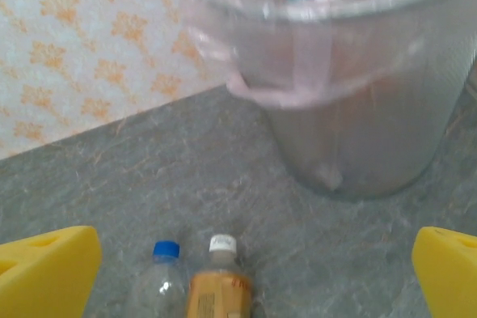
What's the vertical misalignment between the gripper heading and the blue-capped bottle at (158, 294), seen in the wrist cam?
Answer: The blue-capped bottle at (158, 294) is 25.2 cm down.
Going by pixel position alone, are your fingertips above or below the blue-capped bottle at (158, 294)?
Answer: The fingertips appear above the blue-capped bottle at (158, 294) in the camera image.
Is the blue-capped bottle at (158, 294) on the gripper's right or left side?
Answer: Left for the blue-capped bottle at (158, 294).
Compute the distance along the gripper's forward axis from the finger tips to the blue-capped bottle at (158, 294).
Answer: That'd be 16.1 cm.
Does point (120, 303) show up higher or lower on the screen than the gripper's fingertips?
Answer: Point (120, 303) is lower in the shot.
